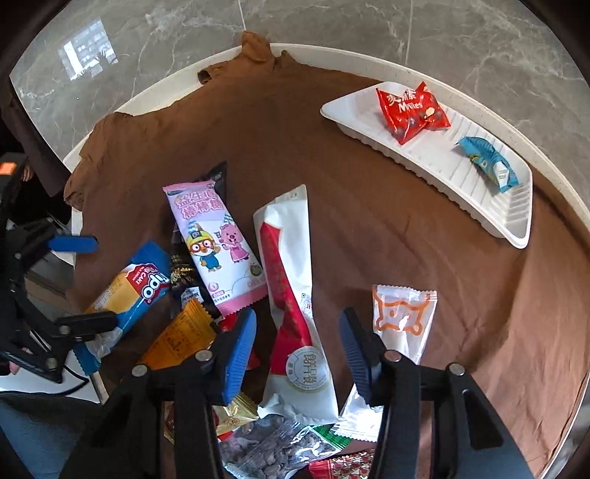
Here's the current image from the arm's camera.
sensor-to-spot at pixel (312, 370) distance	11.2 cm
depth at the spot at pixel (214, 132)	27.5 cm
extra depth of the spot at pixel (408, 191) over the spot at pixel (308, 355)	7.7 cm
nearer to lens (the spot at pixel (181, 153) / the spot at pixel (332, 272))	The spot at pixel (332, 272)
